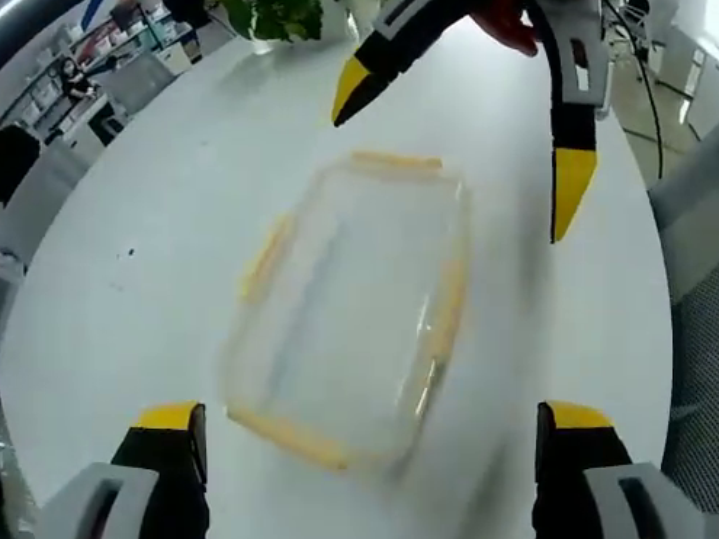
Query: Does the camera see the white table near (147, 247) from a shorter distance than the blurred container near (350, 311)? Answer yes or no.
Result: no
